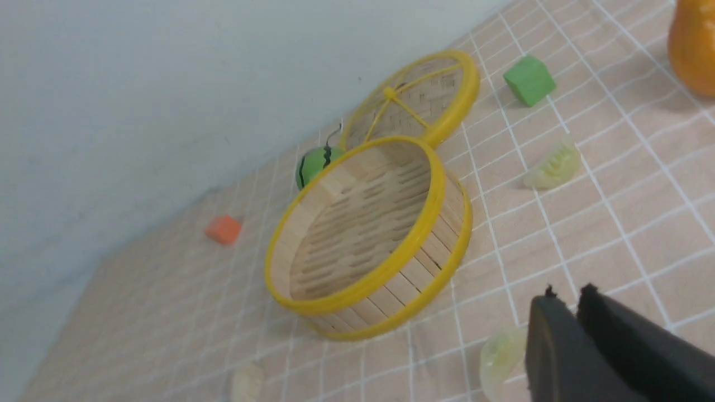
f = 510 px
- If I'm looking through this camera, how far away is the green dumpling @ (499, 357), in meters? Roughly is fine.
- approx. 0.39 meters
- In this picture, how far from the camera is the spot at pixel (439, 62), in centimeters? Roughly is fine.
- approx. 68 centimeters
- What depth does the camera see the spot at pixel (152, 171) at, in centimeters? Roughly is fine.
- approx. 94 centimeters
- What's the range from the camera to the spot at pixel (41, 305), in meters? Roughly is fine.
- approx. 1.19 meters
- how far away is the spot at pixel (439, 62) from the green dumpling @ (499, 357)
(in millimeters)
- approx. 429 millimeters
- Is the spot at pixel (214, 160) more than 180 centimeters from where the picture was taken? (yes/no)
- no
